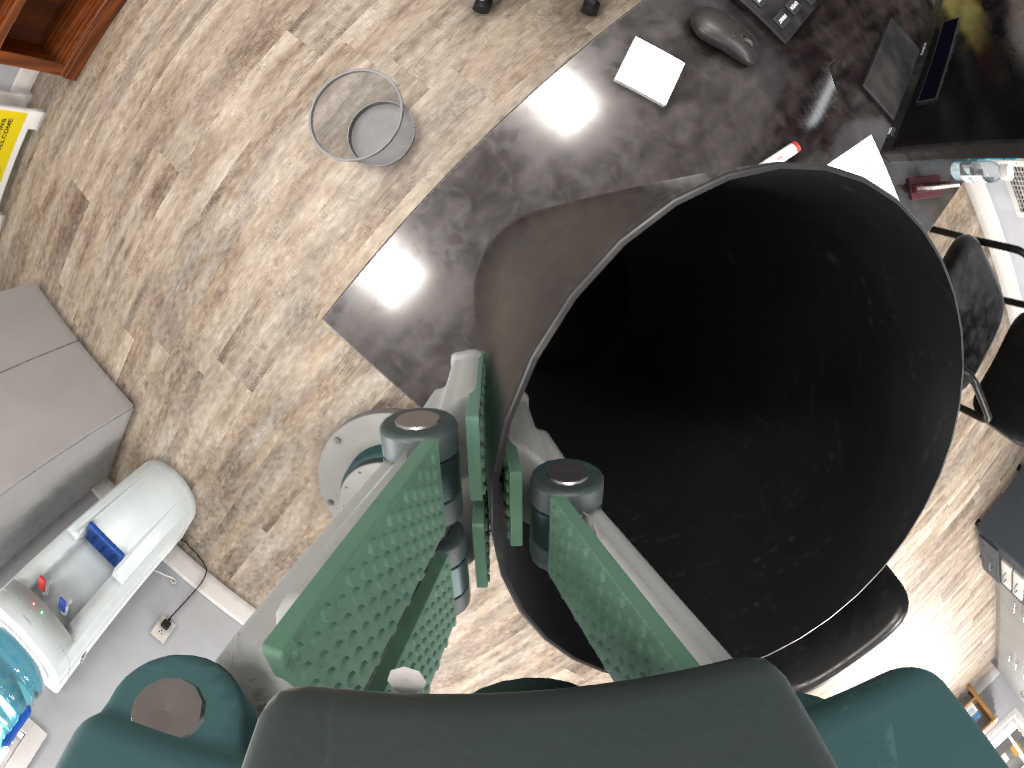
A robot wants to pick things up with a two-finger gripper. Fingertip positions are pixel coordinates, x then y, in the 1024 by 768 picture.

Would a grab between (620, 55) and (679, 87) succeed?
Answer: Yes

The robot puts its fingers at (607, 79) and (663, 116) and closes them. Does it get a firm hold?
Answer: No

